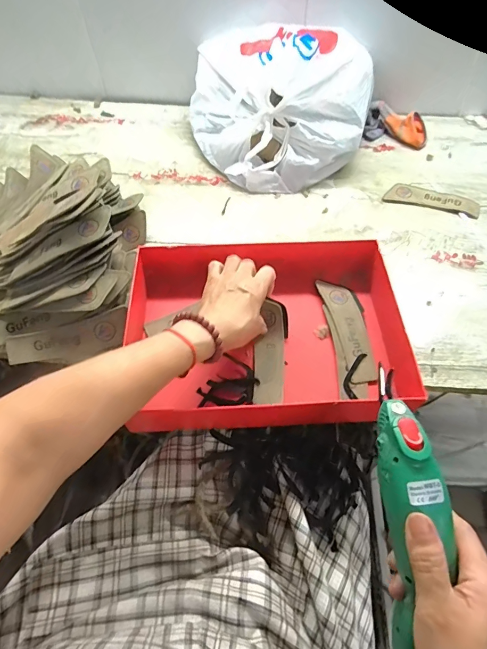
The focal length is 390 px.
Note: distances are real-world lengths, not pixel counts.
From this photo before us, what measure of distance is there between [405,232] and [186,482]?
19.75 inches

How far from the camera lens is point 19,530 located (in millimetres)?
267

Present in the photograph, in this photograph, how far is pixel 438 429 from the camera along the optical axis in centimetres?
99.5

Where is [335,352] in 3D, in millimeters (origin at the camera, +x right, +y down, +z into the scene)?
(118, 37, 492)

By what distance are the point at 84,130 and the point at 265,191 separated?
16.28 inches

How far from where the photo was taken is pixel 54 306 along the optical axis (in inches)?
19.31

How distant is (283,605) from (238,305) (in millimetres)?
298

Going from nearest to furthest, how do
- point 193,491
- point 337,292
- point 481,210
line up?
point 193,491 < point 337,292 < point 481,210

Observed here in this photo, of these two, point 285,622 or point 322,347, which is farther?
point 322,347

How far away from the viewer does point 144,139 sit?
2.495ft

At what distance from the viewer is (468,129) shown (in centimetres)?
78.5

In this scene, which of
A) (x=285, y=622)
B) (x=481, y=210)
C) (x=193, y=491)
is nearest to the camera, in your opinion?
(x=285, y=622)

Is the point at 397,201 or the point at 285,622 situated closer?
the point at 285,622

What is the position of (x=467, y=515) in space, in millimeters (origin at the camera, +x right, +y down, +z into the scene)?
(456, 388, 772)

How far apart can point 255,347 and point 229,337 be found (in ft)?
0.34

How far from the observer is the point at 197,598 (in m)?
0.35

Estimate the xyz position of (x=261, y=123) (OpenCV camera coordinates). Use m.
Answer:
(0.030, -0.327, 0.632)

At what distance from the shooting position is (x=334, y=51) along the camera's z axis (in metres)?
0.64

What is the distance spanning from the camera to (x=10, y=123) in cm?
81.3

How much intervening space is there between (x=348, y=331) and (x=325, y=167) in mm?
330

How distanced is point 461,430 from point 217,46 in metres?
1.03

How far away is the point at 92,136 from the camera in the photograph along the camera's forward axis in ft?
2.58
